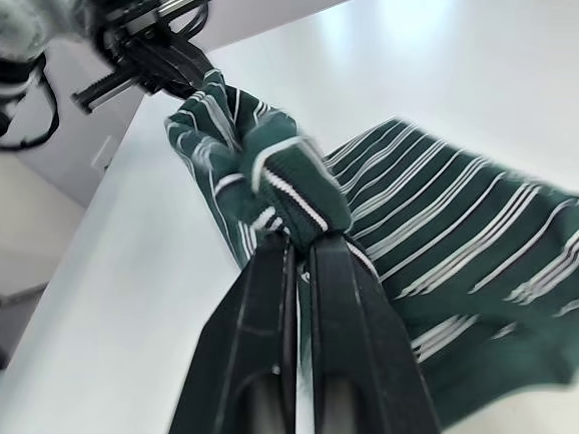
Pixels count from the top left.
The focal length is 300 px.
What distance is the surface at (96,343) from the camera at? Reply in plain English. 24.9 centimetres or so.
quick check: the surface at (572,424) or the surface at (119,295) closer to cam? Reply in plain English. The surface at (572,424), it seems.
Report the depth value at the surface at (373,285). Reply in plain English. It's 6.5 centimetres away.
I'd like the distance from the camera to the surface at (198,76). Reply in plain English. About 21.0 centimetres.
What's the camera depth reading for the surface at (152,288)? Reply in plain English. Estimated at 27.5 centimetres.
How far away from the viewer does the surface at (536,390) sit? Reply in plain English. About 14.0 centimetres.
